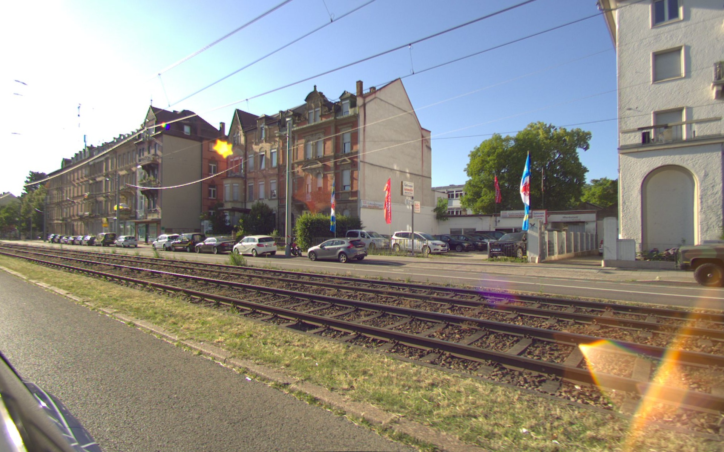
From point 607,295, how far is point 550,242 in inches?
582

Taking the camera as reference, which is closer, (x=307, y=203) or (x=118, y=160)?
(x=307, y=203)

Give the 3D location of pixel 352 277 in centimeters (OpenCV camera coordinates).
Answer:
(-15, 175, 1280)

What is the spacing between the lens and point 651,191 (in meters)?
19.1

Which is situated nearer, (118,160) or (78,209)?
(118,160)

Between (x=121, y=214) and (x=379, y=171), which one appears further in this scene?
(x=121, y=214)

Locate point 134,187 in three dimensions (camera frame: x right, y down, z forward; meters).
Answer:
(-34.03, -5.60, 57.56)

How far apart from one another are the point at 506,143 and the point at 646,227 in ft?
129

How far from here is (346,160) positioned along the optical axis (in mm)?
36994

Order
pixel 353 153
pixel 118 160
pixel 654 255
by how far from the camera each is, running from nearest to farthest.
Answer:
pixel 654 255 → pixel 353 153 → pixel 118 160

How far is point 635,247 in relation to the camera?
1739cm

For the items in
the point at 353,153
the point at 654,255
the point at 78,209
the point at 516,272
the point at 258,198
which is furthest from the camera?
the point at 78,209

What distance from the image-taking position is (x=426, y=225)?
45513 millimetres

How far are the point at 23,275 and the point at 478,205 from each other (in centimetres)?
5306

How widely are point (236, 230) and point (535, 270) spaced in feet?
119

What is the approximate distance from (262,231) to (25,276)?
3087 centimetres

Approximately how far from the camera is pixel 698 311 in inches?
281

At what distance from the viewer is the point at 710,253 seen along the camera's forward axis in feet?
40.8

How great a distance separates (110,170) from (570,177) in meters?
74.3

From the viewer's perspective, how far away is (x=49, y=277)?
39.1 feet

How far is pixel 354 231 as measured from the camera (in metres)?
33.1

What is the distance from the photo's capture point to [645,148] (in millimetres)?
18734

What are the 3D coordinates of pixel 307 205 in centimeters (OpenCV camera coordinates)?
(-511, -196, 3916)
